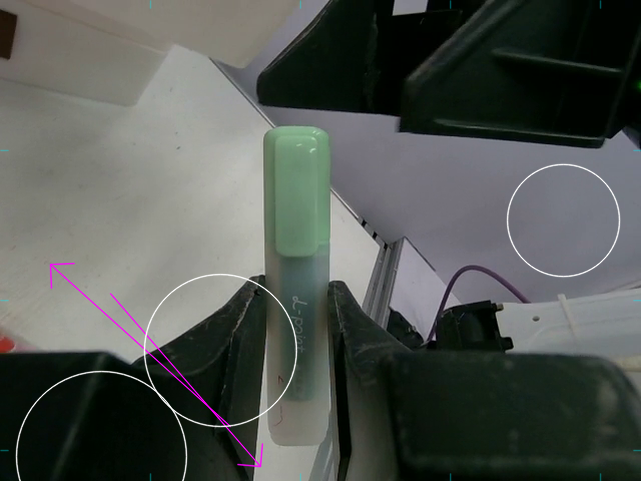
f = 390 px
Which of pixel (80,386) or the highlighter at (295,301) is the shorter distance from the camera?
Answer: pixel (80,386)
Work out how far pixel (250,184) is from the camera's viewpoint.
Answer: 0.489 m
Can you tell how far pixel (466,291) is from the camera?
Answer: 0.748 m
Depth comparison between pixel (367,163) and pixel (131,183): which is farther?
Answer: pixel (367,163)
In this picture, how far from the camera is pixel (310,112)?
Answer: 0.634 m
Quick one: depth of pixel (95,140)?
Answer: 0.358 m
